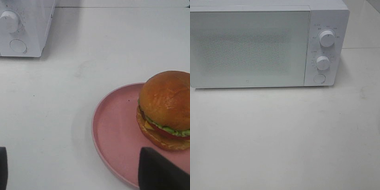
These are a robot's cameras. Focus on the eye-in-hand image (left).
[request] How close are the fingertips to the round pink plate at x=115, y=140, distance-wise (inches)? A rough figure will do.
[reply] Approximately 11 inches
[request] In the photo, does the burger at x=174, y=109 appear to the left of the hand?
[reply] No
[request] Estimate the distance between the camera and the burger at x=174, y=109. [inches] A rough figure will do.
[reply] Approximately 13 inches
